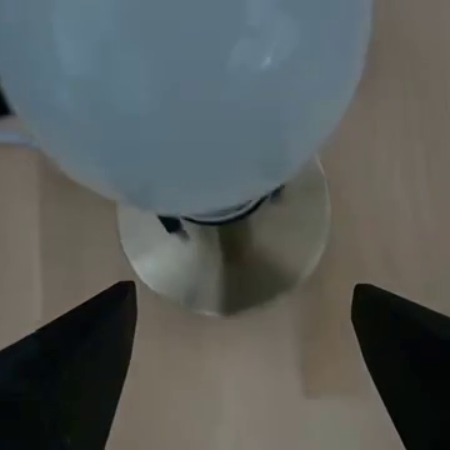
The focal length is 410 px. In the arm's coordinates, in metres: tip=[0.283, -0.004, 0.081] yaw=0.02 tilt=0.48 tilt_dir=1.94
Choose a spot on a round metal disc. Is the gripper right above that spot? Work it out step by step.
Round metal disc: pixel (220, 268)
Spot straight below the gripper: (258, 281)
Error right in the picture ≈ -0.019 m
Error up in the picture ≈ 0.007 m
Picture right, in the arm's axes = (cos(yaw), sin(yaw)) = (cos(0.02), sin(0.02)) = (1.000, 0.020)
Picture up, in the arm's axes = (-sin(yaw), cos(yaw)) = (-0.020, 1.000)
Move = error right · picture right + error up · picture up = -0.019 · (1.000, 0.020) + 0.007 · (-0.020, 1.000) = (-0.019, 0.007) m
Goal = tip + move = (0.283, -0.004) + (-0.019, 0.007) = (0.264, 0.003) m
Distance to move = √((-0.019)² + 0.007²) = 0.02025 m
Lined up (within 0.02 m)? 0.02025 ≥ 0.02, so no
